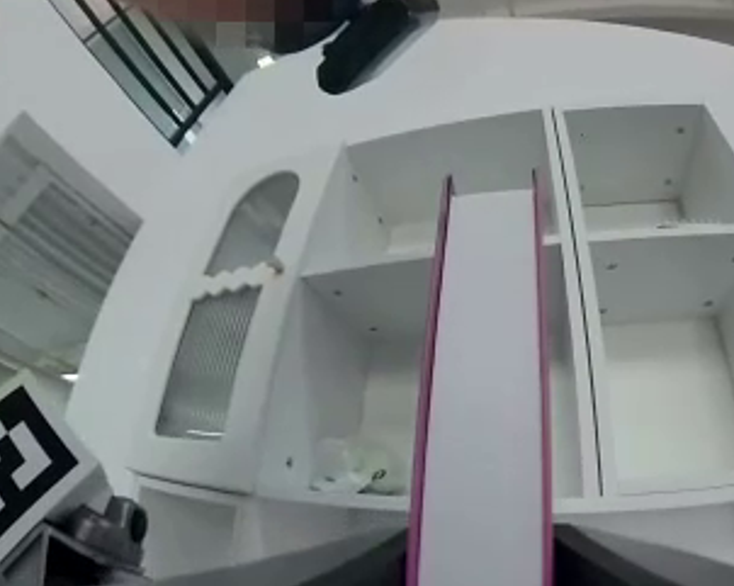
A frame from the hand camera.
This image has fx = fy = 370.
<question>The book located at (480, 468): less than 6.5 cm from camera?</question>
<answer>No.</answer>
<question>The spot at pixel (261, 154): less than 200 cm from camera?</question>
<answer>Yes.</answer>
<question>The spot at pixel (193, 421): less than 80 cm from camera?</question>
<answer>Yes.</answer>
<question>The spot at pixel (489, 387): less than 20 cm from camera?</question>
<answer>Yes.</answer>
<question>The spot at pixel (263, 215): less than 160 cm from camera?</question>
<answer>Yes.</answer>
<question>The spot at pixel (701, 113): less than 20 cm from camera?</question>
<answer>No.</answer>
